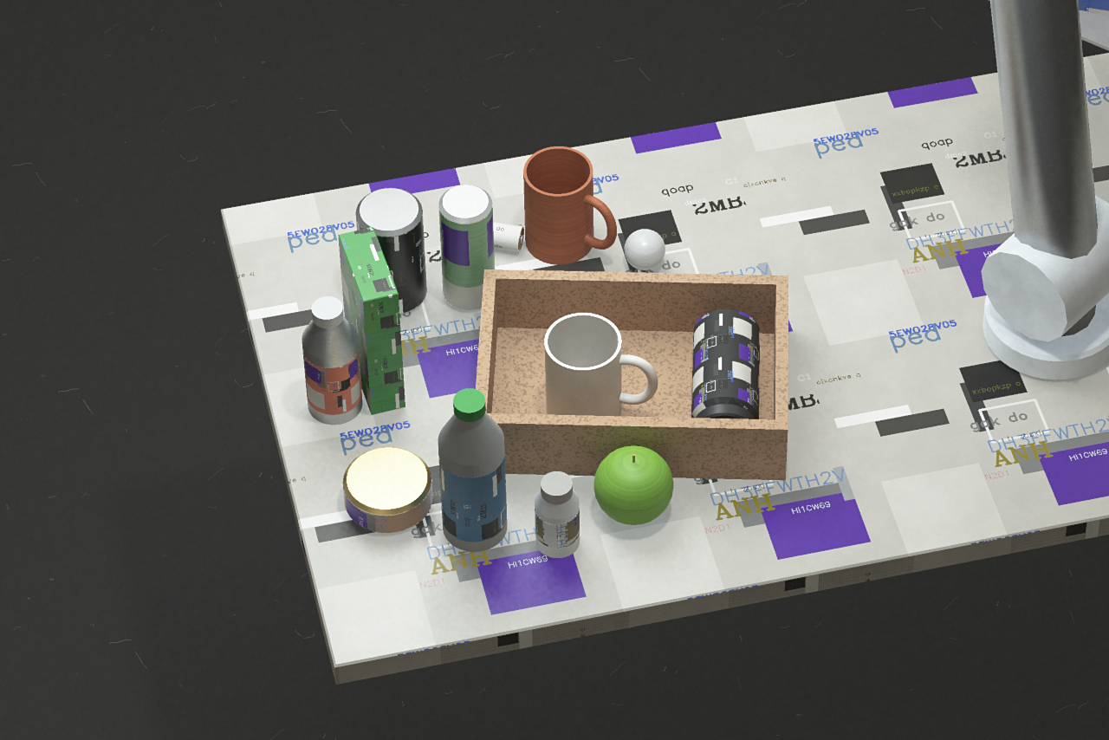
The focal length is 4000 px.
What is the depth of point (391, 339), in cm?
385.5
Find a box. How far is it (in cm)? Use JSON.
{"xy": [373, 319], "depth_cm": 382.7}
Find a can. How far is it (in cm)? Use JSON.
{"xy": [398, 240], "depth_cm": 393.2}
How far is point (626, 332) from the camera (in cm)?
399.2
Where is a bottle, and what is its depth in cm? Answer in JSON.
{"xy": [472, 475], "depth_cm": 372.7}
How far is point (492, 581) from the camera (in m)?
3.79
